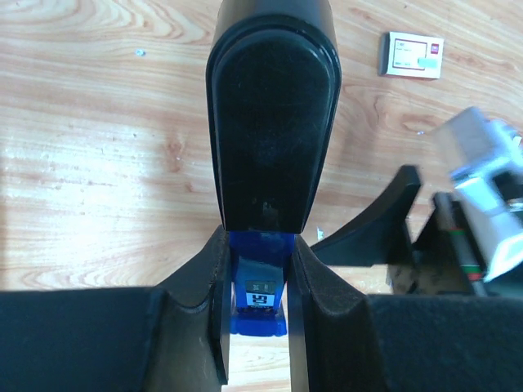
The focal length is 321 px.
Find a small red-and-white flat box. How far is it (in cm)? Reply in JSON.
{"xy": [412, 55], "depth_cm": 31.3}
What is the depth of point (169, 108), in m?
0.26
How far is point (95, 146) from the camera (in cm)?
24.6
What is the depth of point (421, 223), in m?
0.39
